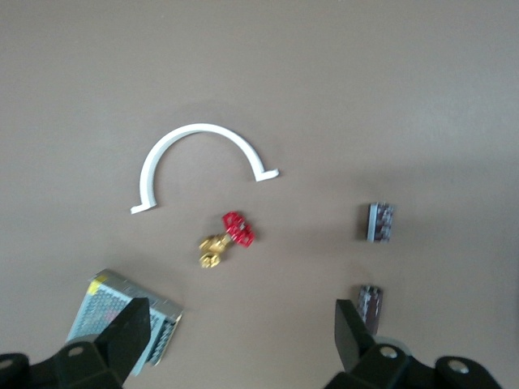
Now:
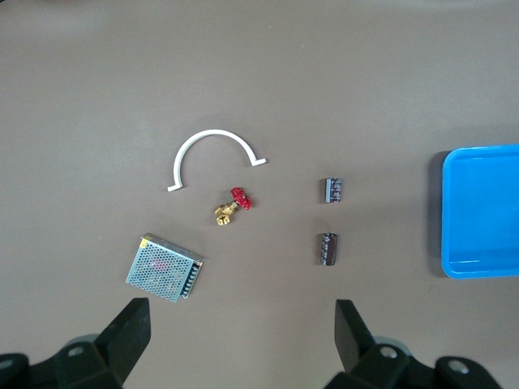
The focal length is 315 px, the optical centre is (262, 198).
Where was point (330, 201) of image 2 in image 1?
[375, 239]
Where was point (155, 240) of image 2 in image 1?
[112, 282]
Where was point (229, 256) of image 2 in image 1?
[220, 309]
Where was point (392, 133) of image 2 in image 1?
[476, 137]
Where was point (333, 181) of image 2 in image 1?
[381, 209]
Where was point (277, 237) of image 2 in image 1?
[291, 286]
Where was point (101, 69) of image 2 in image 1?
[45, 31]
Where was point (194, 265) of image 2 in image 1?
[166, 322]
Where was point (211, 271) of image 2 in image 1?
[193, 328]
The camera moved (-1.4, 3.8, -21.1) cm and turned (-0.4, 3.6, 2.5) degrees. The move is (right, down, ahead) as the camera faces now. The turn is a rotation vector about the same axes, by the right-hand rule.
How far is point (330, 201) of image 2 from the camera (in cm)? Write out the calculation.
Same point in image 1: (375, 239)
Lens distortion: small
Without the rotation = (375, 239) rotated by (0.4, -3.6, -2.5) degrees = (355, 232)
Shift in y = 232 - 201 = 31 px
Pixels from centre = 232 - 198 = 34 px
Depth = (focal length * move down - pixels from centre * move ahead) / shift = (315 * 3.8 - 34 * (-21.1)) / 31 = (1197 - (-717.4)) / 31 = 1914.4 / 31 = 61.8 cm
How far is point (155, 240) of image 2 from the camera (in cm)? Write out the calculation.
Same point in image 1: (112, 282)
Lens distortion: small
Without the rotation = (112, 282) rotated by (0.4, -3.6, -2.5) degrees = (91, 289)
Shift in x = 91 - 155 = -64 px
Pixels from centre = 91 - 262 = -171 px
Depth = (focal length * move right - pixels from centre * move ahead) / shift = (315 * (-1.4) - (-171) * (-21.1)) / (-64) = (-441 - 3608.1) / (-64) = -4049.1 / (-64) = 63.3 cm
